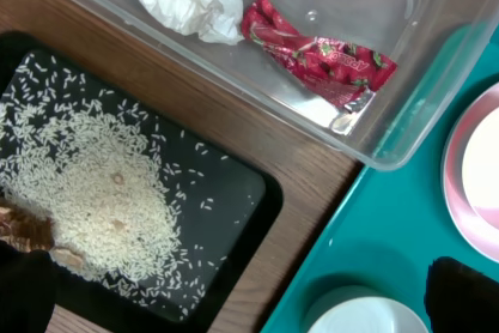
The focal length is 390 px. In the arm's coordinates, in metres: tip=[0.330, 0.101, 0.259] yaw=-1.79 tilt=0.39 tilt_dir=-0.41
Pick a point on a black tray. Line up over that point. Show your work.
Black tray: pixel (230, 230)
Spot straight below the gripper: (219, 150)
Error right in the picture ≈ 0.011 m
Error up in the picture ≈ -0.075 m
Picture right, in the arm's axes = (cos(yaw), sin(yaw)) = (cos(-1.79), sin(-1.79)) = (-0.217, -0.976)
Picture up, in the arm's axes = (-sin(yaw), cos(yaw)) = (0.976, -0.217)
Move = error right × picture right + error up × picture up = 0.011 × (-0.217, -0.976) + (-0.075) × (0.976, -0.217) = (-0.076, 0.006) m
Target = tip + move = (0.330, 0.101) + (-0.076, 0.006) = (0.254, 0.107) m
Distance to move = √((-0.076)² + 0.006²) = 0.076 m
Lined up already (within 0.02 m)? 0.076 ≥ 0.02, so no
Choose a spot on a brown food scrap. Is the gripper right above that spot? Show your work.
Brown food scrap: pixel (14, 225)
Spot straight below the gripper: (219, 150)
Error right in the picture ≈ -0.174 m
Error up in the picture ≈ -0.063 m
Picture right, in the arm's axes = (cos(yaw), sin(yaw)) = (cos(-1.79), sin(-1.79)) = (-0.217, -0.976)
Picture up, in the arm's axes = (-sin(yaw), cos(yaw)) = (0.976, -0.217)
Move = error right × picture right + error up × picture up = -0.174 × (-0.217, -0.976) + (-0.063) × (0.976, -0.217) = (-0.024, 0.183) m
Target = tip + move = (0.330, 0.101) + (-0.024, 0.183) = (0.306, 0.284) m
Distance to move = √((-0.024)² + 0.183²) = 0.185 m
Lined up (within 0.02 m)? 0.185 ≥ 0.02, so no
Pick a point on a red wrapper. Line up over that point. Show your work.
Red wrapper: pixel (341, 68)
Spot straight below the gripper: (219, 150)
Error right in the picture ≈ 0.096 m
Error up in the picture ≈ 0.071 m
Picture right, in the arm's axes = (cos(yaw), sin(yaw)) = (cos(-1.79), sin(-1.79)) = (-0.217, -0.976)
Picture up, in the arm's axes = (-sin(yaw), cos(yaw)) = (0.976, -0.217)
Move = error right × picture right + error up × picture up = 0.096 × (-0.217, -0.976) + 0.071 × (0.976, -0.217) = (0.048, -0.109) m
Target = tip + move = (0.330, 0.101) + (0.048, -0.109) = (0.378, -0.008) m
Distance to move = √(0.048² + (-0.109)²) = 0.119 m
Lined up already (within 0.02 m)? 0.119 ≥ 0.02, so no
